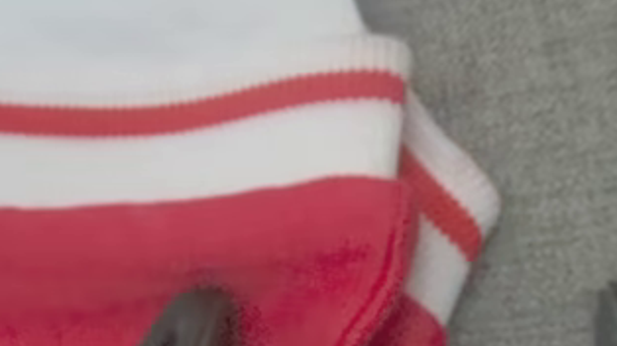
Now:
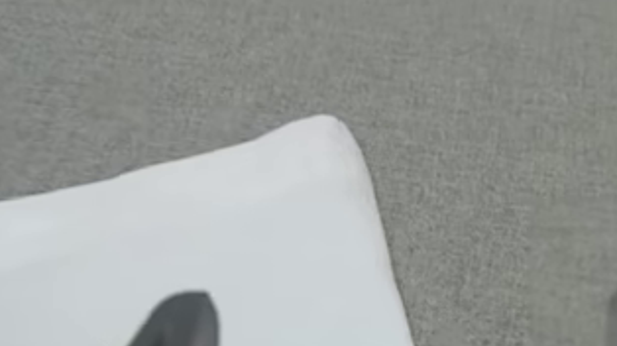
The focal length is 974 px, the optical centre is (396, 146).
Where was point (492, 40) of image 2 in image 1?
out of view
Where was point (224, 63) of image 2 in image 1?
out of view
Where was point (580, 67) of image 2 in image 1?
out of view
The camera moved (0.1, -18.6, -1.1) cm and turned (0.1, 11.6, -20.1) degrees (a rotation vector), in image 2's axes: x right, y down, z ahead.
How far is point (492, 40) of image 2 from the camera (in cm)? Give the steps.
In image 1: out of view, so can't triangulate
Estimated depth ≈ 25.5 cm
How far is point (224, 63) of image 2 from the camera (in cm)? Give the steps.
In image 1: out of view, so can't triangulate
Estimated depth ≈ 24.7 cm
